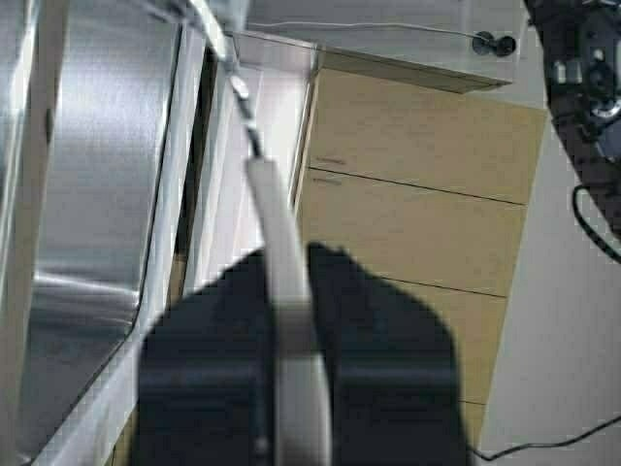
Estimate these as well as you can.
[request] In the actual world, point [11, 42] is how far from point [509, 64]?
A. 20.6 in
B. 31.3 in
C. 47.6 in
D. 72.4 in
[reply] D
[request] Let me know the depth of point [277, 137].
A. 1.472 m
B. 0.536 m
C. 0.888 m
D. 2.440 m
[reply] D
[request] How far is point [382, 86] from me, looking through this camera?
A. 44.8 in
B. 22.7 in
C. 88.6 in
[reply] C
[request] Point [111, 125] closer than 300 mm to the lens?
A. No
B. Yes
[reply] A
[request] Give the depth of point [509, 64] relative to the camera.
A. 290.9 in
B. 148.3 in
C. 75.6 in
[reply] C
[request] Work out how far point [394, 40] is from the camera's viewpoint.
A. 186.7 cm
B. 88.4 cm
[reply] A
